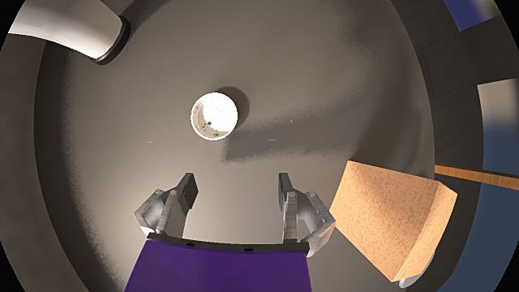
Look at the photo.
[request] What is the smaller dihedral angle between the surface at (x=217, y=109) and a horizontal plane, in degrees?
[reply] 0
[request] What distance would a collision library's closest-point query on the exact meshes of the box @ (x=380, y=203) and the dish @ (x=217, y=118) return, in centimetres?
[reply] 15.0
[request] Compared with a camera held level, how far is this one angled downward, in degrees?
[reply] 85
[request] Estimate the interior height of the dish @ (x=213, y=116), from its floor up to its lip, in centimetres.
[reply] 1.3
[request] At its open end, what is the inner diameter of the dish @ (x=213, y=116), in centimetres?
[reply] 4.8
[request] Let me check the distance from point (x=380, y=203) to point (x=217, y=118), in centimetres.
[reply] 19.2
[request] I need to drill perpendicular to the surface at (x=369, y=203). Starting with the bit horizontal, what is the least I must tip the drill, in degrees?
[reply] 0
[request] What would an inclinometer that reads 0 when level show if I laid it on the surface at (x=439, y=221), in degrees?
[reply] 0
